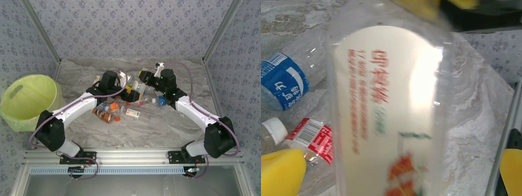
### Give the lateral move that would center the gripper on the blue-labelled bottle seen at (279, 83). (in cm)
14.4 cm left

### What's the approach distance from the fingertips to the blue-labelled bottle seen at (279, 83)? (in cm)
about 13.8 cm

